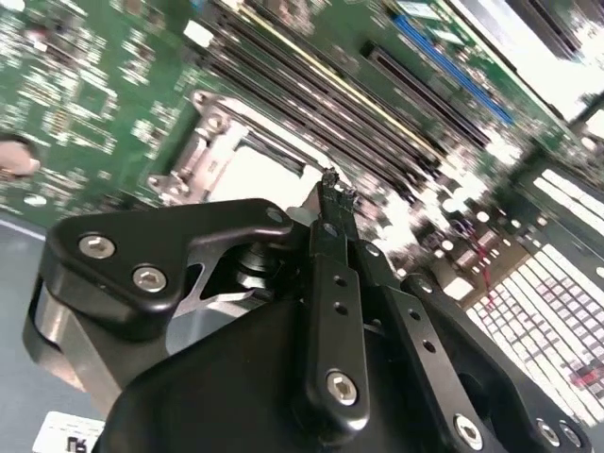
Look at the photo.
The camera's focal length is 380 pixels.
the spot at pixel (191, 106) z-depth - 19 centimeters
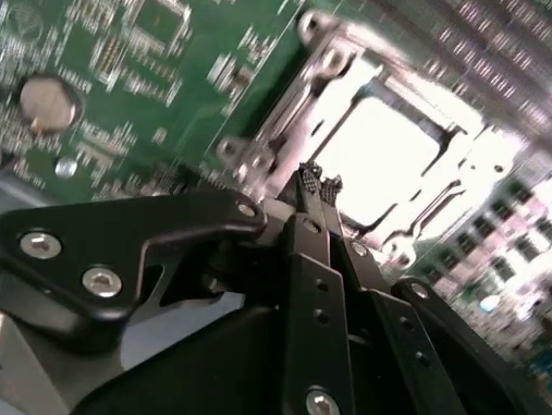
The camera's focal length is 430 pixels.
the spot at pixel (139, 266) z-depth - 8 centimeters
